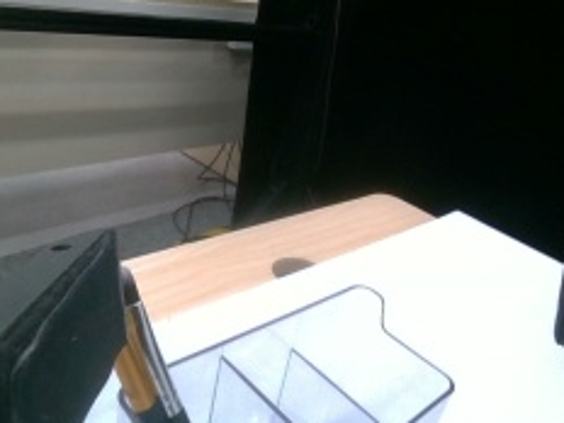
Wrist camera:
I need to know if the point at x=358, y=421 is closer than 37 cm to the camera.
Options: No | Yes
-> Yes
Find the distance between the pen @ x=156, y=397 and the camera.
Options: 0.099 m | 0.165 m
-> 0.165 m
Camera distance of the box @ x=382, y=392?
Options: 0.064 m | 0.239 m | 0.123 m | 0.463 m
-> 0.239 m
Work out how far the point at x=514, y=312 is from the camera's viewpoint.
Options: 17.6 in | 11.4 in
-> 17.6 in
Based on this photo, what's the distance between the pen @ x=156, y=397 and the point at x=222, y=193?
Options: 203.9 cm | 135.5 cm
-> 203.9 cm
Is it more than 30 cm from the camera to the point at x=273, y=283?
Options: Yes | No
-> Yes
